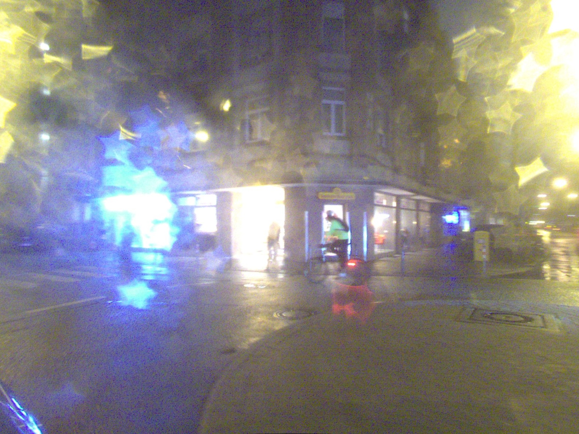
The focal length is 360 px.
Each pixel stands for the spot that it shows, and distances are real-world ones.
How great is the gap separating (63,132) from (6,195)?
36.9ft

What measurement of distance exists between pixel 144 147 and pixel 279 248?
37.4ft

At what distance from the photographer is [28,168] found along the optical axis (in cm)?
2834

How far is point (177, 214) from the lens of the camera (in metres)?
18.6

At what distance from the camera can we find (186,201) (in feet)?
62.6

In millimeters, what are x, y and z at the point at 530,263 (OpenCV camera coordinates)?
(9658, 1829, 14398)

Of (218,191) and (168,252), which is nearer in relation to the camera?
(218,191)

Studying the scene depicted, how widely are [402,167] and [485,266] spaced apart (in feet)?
25.9

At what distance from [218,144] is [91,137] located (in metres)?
11.6

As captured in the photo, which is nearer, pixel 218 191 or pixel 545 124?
pixel 218 191

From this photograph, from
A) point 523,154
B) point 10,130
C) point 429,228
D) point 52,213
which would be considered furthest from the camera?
point 10,130

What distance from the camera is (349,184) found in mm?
14065

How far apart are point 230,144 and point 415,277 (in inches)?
396

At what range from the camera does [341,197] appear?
14484mm

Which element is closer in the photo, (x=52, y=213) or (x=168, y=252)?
(x=168, y=252)

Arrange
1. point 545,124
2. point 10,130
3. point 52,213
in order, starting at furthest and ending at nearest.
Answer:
point 10,130, point 52,213, point 545,124

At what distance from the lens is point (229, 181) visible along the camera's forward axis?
16.8 m

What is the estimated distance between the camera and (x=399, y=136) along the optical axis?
1890 centimetres

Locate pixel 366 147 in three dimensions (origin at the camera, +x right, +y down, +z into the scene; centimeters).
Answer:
(319, -279, 1492)

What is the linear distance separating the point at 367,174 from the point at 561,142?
32.3ft

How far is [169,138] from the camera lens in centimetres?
1904

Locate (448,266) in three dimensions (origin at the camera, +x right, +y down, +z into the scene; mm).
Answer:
(5852, 1781, 13250)

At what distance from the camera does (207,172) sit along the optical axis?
17634mm
